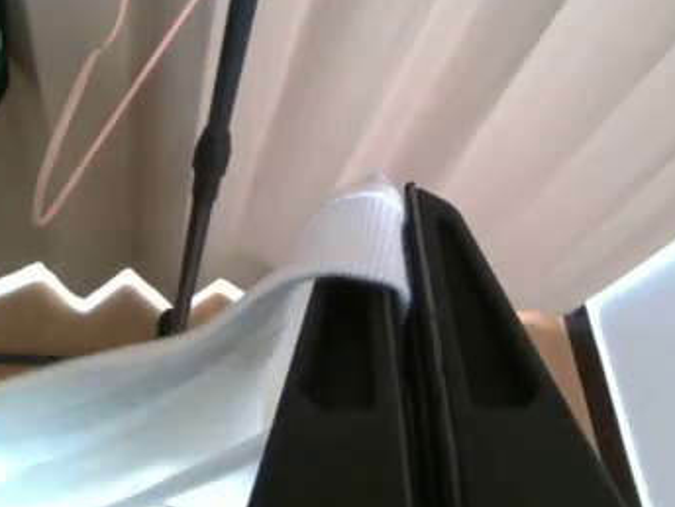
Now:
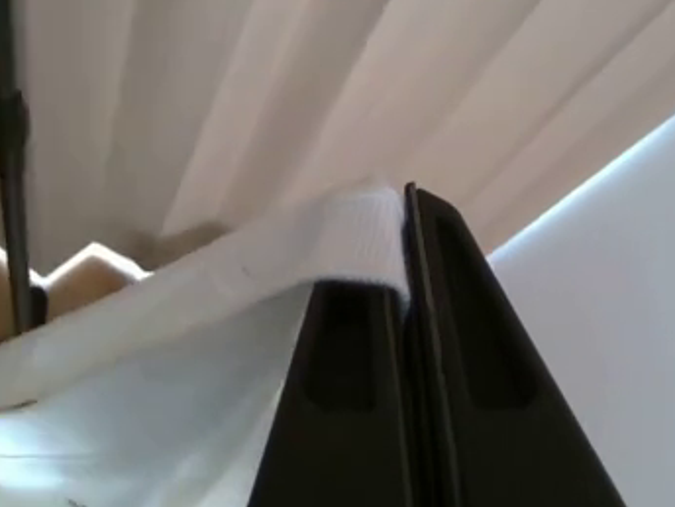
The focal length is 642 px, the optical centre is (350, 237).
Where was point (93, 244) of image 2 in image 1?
[219, 280]
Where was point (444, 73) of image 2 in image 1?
[568, 119]
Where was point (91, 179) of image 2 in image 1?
[230, 213]
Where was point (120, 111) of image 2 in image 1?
[264, 151]
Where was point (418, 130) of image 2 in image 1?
[538, 172]
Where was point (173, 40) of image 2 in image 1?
[322, 88]
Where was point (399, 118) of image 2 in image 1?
[520, 161]
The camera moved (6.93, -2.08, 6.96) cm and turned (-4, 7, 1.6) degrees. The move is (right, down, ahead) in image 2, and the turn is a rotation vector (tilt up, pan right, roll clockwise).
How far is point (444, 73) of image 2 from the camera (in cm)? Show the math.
In image 1: (568, 119)
Lens distortion: small
With the camera's turn undone = (568, 119) rotated by (4, -7, -1.6) degrees = (482, 72)
Shift in x = 482 − 444 = 38 px
Pixels from centre = 482 − 350 = 132 px
Depth = (focal length × move right − pixels from centre × move ahead) ÷ shift = (642 × 6.93 − 132 × 6.96) ÷ 38 = (4449.06 − 918.72) ÷ 38 = 3530.34 ÷ 38 = 92.9 cm
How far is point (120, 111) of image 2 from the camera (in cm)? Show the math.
In image 1: (264, 151)
Lens distortion: small
With the camera's turn undone = (264, 151) rotated by (4, -7, -1.6) degrees = (178, 106)
Shift in x = 178 − 120 = 58 px
Pixels from centre = 178 − 350 = -172 px
Depth = (focal length × move right − pixels from centre × move ahead) ÷ shift = (642 × 6.93 − (-172) × 6.96) ÷ 58 = (4449.06 − (-1197.12)) ÷ 58 = 5646.18 ÷ 58 = 97.3 cm
